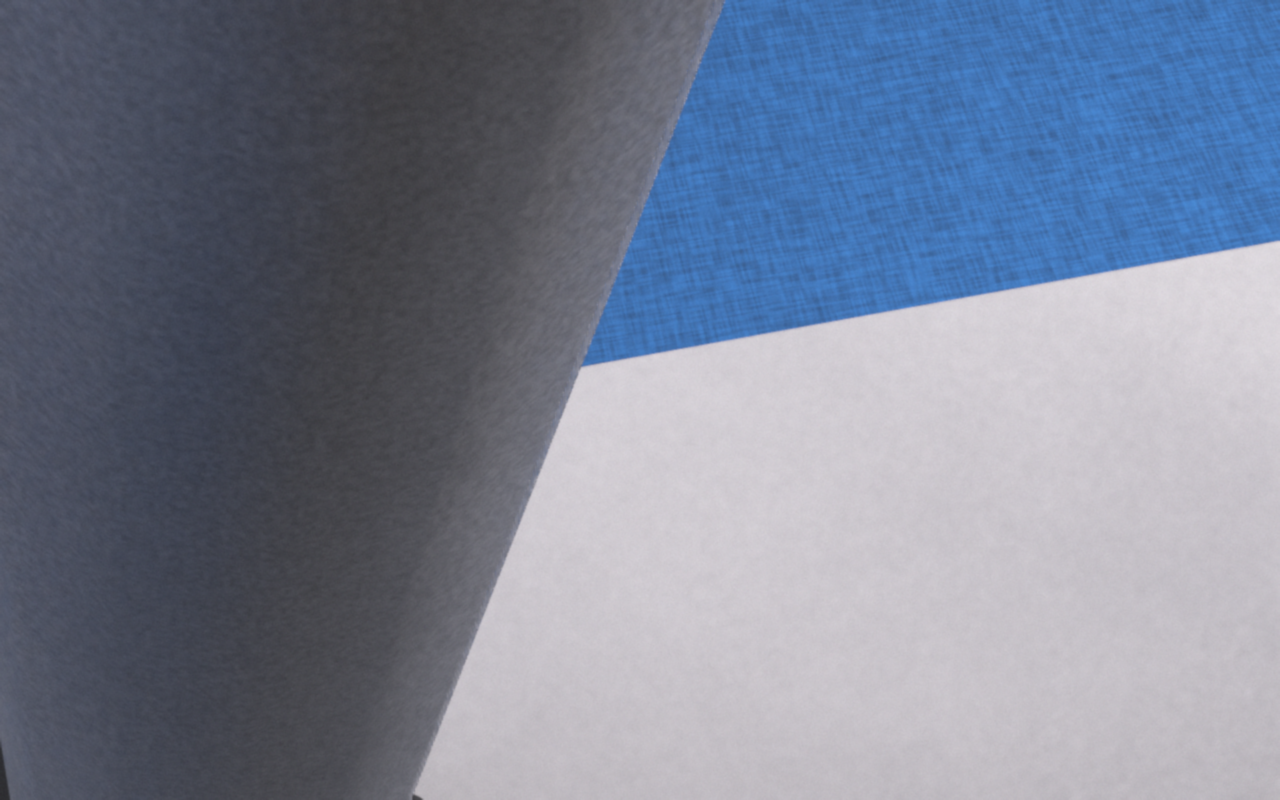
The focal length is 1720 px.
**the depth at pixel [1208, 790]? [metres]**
Around 0.515 m.

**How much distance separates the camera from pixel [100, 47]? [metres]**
Around 0.112 m.

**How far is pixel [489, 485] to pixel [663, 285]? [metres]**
Around 1.556 m.

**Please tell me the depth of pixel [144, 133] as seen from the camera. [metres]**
Around 0.118 m.

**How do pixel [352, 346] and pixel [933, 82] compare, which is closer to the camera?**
Pixel [352, 346].

